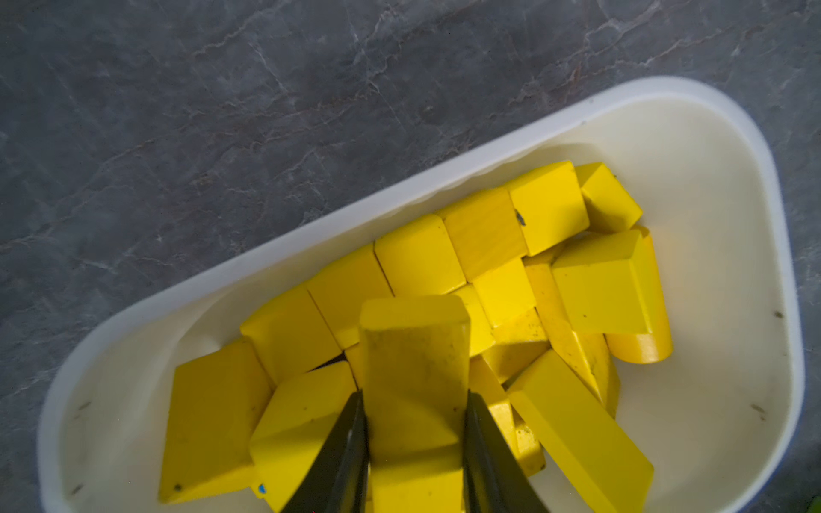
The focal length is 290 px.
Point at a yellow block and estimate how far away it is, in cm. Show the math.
Pixel: (603, 464)
Opposite edges: (557, 463), (610, 417)
Apparent span = √((610 − 557)² + (463 − 417)²) = 70 px
Real span ≈ 3.2 cm
Distance = focal length × real span / apparent span = 290 × 3.2 / 70 = 13.3 cm
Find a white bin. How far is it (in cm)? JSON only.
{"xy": [711, 407], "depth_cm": 13.1}
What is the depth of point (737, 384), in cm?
12.5
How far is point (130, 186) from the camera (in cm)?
13.0
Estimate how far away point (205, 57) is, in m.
0.126
